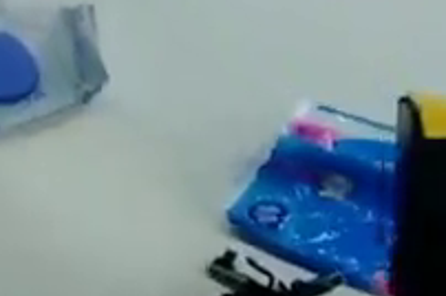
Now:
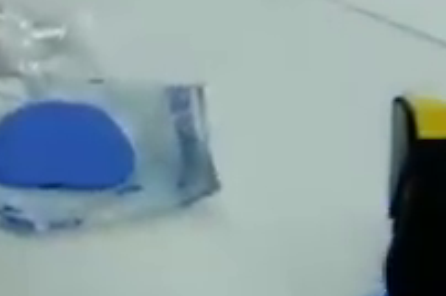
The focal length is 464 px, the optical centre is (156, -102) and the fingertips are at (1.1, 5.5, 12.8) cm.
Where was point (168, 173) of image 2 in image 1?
[67, 77]
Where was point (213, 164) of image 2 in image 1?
[102, 62]
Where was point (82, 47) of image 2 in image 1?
out of view
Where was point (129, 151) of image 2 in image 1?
[34, 65]
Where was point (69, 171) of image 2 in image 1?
out of view
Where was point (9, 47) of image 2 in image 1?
out of view
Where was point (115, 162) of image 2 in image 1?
[23, 76]
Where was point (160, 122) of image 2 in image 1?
[58, 37]
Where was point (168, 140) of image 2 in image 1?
[66, 50]
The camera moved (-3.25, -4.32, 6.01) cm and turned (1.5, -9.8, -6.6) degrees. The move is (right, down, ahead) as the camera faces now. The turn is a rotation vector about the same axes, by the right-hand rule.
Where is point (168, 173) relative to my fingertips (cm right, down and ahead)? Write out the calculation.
Same point in image 1: (67, 77)
Lens distortion: too large to triangulate
Depth: about 25.8 cm
Right of the camera: about 0.8 cm
Down from the camera: about 17.5 cm
Offset = (right, down, depth) - fingertips = (0.8, 17.5, 25.8) - (1.1, 5.5, 12.8) = (-0.3, 12.0, 13.0) cm
Is that point where the fingertips would close? no
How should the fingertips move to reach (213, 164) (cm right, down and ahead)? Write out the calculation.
Same point in image 1: (102, 62)
Lens distortion: too large to triangulate
Depth: about 24.9 cm
Right of the camera: about 3.5 cm
Down from the camera: about 16.3 cm
Offset = (right, down, depth) - fingertips = (3.5, 16.3, 24.9) - (1.1, 5.5, 12.8) = (2.4, 10.8, 12.1) cm
Is that point where the fingertips would close? no
